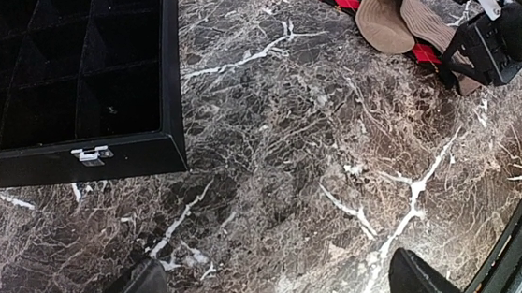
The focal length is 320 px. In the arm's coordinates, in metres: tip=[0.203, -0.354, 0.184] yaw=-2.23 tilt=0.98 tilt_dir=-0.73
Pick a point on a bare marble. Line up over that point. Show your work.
Bare marble: pixel (336, 157)
Where the gripper would land: (254, 278)
Gap right in the picture ≈ 0.077 m
Gap up in the picture ≈ 0.110 m
Picture right, in the arm's axes = (cos(yaw), sin(yaw)) = (cos(-2.23), sin(-2.23)) = (-0.612, -0.790)
Picture up, in the arm's axes = (-sin(yaw), cos(yaw)) = (0.790, -0.612)
Move = gap right · picture right + gap up · picture up = 0.077 · (-0.612, -0.790) + 0.110 · (0.790, -0.612) = (0.040, -0.128) m
New position = tip + move = (0.203, -0.354) + (0.040, -0.128) = (0.243, -0.482) m
Length of the move = √(0.040² + (-0.128)²) = 0.134 m
Already lined up (within 0.02 m)? 0.134 ≥ 0.02, so no
